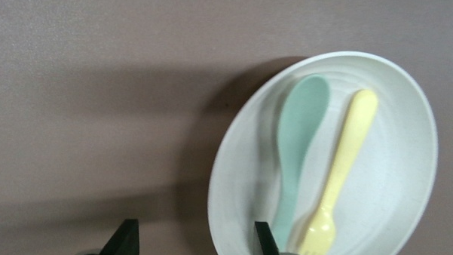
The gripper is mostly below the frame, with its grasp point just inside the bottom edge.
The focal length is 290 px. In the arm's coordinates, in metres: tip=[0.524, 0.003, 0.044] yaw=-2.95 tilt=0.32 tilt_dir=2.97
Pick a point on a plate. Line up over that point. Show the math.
Plate: pixel (387, 191)
Spot straight below the gripper: (178, 207)
Offset right in the image ≈ 0.190 m
Offset up in the image ≈ -0.012 m (measured parallel to the ground, though from here the point appears above the landing spot)
Image right, in the arm's axes = (cos(yaw), sin(yaw)) = (cos(-2.95), sin(-2.95)) = (-0.982, -0.190)
Image up, in the arm's axes = (-sin(yaw), cos(yaw)) = (0.190, -0.982)
Move = offset right * image right + offset up * image up = 0.190 * (-0.982, -0.190) + (-0.012) * (0.190, -0.982) = (-0.189, -0.024) m
New position = tip + move = (0.524, 0.003) + (-0.189, -0.024) = (0.335, -0.021) m
Distance to move = sqrt((-0.189)^2 + (-0.024)^2) = 0.191 m
Already lined up (within 0.02 m)? 0.191 >= 0.02, so no
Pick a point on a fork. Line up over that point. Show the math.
Fork: pixel (319, 235)
Spot straight below the gripper: (178, 207)
Offset right in the image ≈ 0.114 m
Offset up in the image ≈ -0.037 m
Image right, in the arm's axes = (cos(yaw), sin(yaw)) = (cos(-2.95), sin(-2.95)) = (-0.982, -0.190)
Image up, in the arm's axes = (-sin(yaw), cos(yaw)) = (0.190, -0.982)
Move = offset right * image right + offset up * image up = 0.114 * (-0.982, -0.190) + (-0.037) * (0.190, -0.982) = (-0.119, 0.015) m
New position = tip + move = (0.524, 0.003) + (-0.119, 0.015) = (0.405, 0.018) m
Distance to move = sqrt((-0.119)^2 + 0.015^2) = 0.120 m
Already lined up (within 0.02 m)? 0.120 >= 0.02, so no
